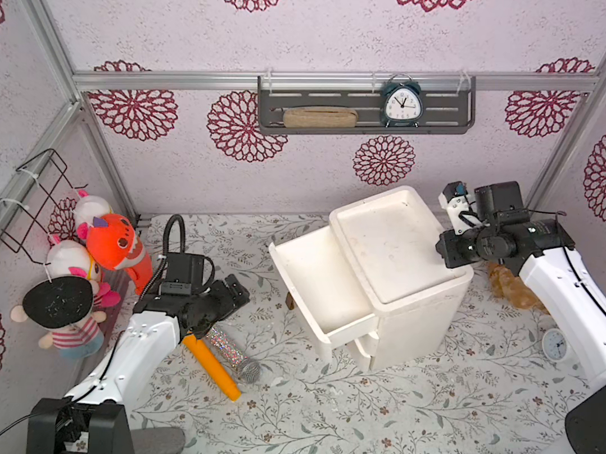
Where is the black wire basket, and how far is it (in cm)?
(26, 222), 77.4 cm
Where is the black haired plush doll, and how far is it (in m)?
(63, 305), 0.778 m
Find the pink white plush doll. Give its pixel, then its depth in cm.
(72, 258), 87.4 cm
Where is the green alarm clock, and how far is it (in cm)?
(402, 102), 91.5 cm
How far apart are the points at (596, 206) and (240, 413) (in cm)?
95.5
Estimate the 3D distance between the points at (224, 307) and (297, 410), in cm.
27.8
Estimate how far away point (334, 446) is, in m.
0.832
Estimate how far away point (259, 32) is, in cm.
88.2
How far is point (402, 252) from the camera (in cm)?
83.5
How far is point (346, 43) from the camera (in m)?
0.902
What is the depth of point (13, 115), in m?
0.786
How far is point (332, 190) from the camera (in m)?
1.223
